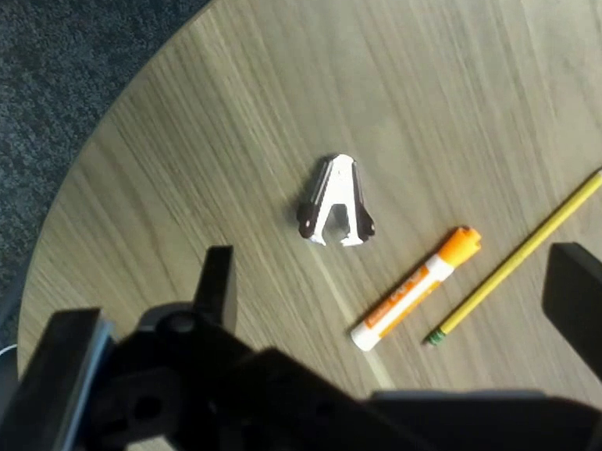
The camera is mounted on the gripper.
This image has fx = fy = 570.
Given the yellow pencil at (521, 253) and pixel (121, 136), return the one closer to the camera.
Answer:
Pixel (121, 136) is nearer the lens.
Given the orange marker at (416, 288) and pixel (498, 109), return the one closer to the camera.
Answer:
Pixel (498, 109) is nearer the lens.
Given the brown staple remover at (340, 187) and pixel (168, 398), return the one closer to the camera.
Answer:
Pixel (168, 398) is nearer the lens.
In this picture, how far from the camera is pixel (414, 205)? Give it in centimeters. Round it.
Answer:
Maybe 39 centimeters.
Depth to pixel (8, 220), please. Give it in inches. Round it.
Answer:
Somewhere near 48 inches.
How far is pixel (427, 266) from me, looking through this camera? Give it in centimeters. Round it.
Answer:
I'd say 41 centimeters.
